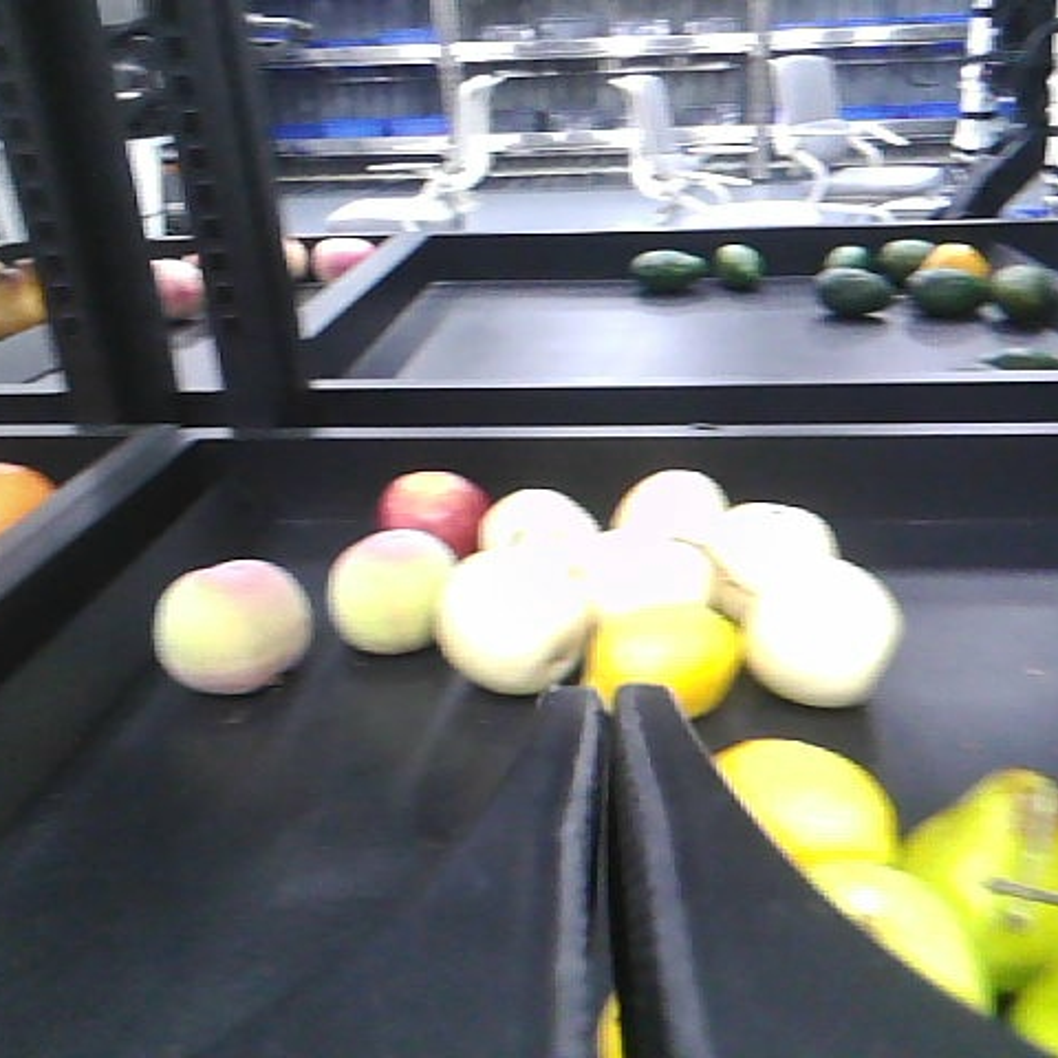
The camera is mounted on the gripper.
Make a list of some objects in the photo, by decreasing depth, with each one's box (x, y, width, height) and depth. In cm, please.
1. green avocado: [712, 245, 53, 46], 149.9 cm
2. green avocado: [630, 249, 78, 44], 148.8 cm
3. green avocado: [877, 238, 58, 46], 147.0 cm
4. orange fruit: [919, 242, 73, 36], 138.0 cm
5. green avocado: [813, 267, 82, 50], 134.1 cm
6. green avocado: [906, 269, 84, 51], 133.4 cm
7. green avocado: [992, 264, 66, 62], 128.0 cm
8. red apple: [377, 469, 115, 89], 73.9 cm
9. orange fruit: [582, 604, 161, 115], 58.4 cm
10. yellow lemon: [714, 738, 185, 128], 45.4 cm
11. yellow lemon: [805, 860, 189, 154], 38.0 cm

